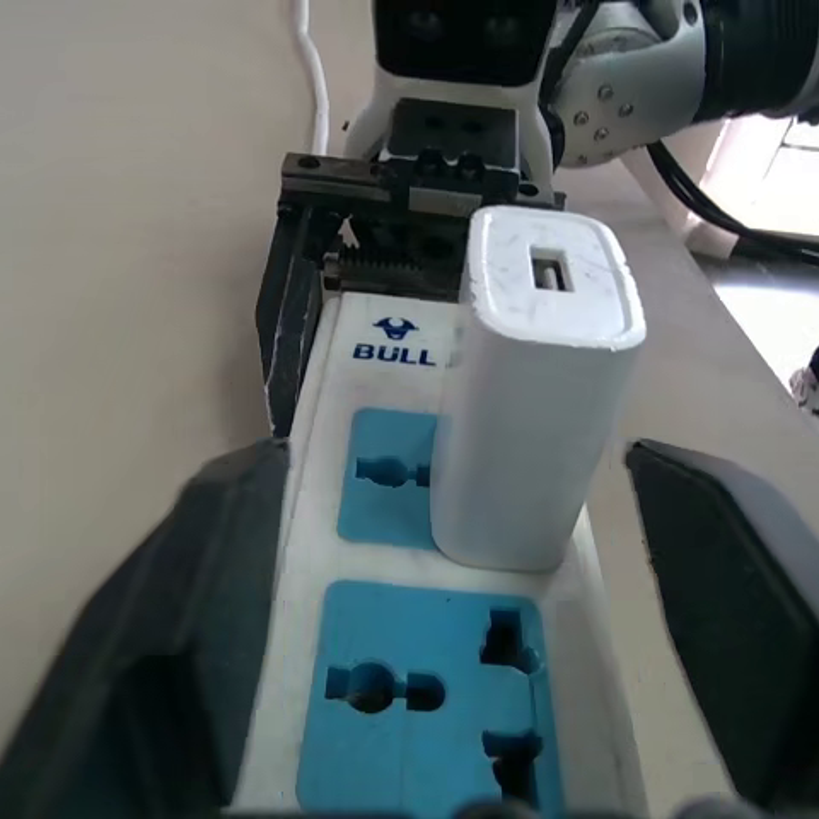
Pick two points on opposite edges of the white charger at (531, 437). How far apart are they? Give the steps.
Actual size ~ 6.0 cm
Edge pixels: (510, 570), (568, 215)
Size in the image = sqrt((568 - 510)**2 + (570 - 215)**2) = 360 px
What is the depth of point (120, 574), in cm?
6.9
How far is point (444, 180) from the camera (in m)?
0.181
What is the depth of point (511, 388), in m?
0.092
